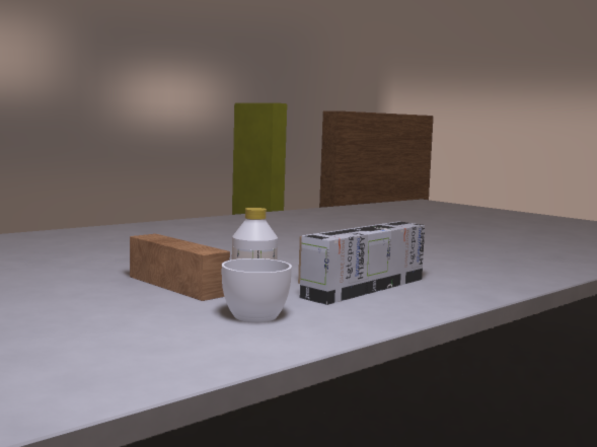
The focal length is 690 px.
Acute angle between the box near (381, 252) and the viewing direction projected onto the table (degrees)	41
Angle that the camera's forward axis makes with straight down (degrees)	82
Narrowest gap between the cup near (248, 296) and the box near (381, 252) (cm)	7.1
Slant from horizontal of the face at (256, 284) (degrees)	87
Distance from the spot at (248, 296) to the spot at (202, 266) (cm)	13.3
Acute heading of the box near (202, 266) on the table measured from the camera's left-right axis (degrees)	44
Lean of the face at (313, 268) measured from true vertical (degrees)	0
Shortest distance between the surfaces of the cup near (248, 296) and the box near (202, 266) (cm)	5.7
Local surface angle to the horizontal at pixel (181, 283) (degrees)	90
